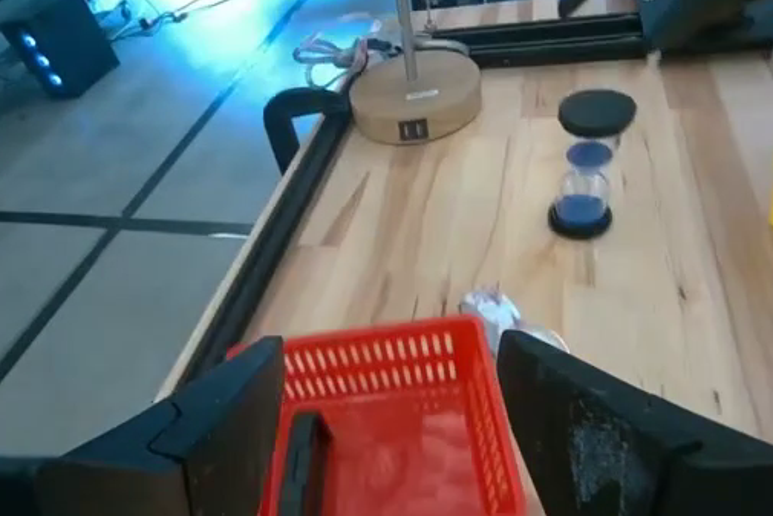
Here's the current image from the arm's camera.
1. A vertical line starts at the photo's centre and slides sideways. To reach a side edge without ever crossing the blue hourglass at (587,161), which way should it slide, right or left?
Left.
2. If this picture were projected onto a translucent screen, which side would the blue hourglass at (587,161) be on for someone watching from behind it: right or left?
Left.
